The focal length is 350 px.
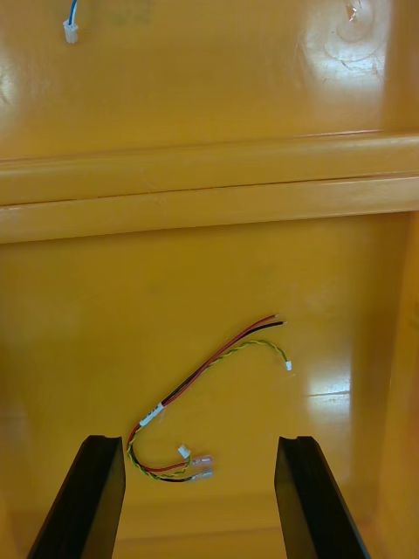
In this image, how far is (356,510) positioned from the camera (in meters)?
0.29

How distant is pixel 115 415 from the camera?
0.25m

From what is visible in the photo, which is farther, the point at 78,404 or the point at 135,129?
the point at 78,404

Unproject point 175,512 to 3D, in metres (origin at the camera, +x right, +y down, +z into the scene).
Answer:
(-0.022, 0.193, 0.282)

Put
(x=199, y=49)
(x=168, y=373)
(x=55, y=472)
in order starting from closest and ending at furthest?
1. (x=199, y=49)
2. (x=168, y=373)
3. (x=55, y=472)

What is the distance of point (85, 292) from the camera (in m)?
0.22

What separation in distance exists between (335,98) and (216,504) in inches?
12.07

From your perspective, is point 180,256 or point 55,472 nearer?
point 180,256

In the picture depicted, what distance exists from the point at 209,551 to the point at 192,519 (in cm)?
3.1

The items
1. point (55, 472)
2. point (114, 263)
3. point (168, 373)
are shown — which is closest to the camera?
point (114, 263)

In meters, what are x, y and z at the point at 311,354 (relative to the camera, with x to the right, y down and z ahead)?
(0.076, 0.052, 0.239)

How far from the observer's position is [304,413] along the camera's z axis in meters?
0.26

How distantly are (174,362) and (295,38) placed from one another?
203mm

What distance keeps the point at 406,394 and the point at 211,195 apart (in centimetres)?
20.2

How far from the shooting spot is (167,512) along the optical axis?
282 mm

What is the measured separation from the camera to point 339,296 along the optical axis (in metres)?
0.23

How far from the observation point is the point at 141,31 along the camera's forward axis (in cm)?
17.4

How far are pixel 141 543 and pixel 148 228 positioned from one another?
0.950 ft

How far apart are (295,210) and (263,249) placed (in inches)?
2.84

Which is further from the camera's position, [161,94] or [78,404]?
[78,404]

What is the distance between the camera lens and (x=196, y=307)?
0.22 meters

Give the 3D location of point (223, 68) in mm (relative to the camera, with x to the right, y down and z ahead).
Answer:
(12, -112, 181)

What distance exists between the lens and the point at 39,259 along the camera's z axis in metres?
0.21
